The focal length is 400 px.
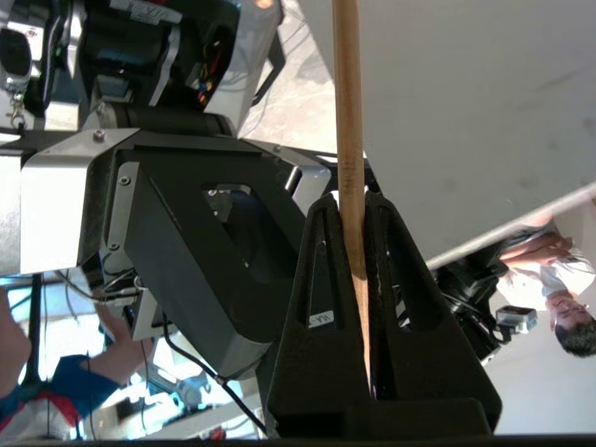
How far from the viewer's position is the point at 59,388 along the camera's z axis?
1276 millimetres

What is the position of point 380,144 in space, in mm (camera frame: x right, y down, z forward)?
(38, -36, 182)

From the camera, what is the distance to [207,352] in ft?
1.101

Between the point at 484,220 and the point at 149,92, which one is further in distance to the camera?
the point at 149,92

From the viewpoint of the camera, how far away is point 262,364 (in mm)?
318

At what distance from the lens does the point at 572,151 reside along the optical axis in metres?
0.134

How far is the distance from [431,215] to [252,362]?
20.5 centimetres

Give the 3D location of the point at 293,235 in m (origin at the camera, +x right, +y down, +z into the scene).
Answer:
(-0.005, 0.012, 0.404)

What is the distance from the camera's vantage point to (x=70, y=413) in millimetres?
1267

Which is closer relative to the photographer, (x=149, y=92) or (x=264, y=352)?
(x=264, y=352)

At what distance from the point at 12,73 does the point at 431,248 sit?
0.398 m

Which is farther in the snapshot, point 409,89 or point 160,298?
point 160,298

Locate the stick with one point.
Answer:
(348, 143)

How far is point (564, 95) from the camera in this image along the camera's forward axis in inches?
5.43

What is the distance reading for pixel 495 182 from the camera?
0.150m

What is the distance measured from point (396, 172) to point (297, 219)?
0.253 metres

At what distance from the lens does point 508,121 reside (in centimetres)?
14.9
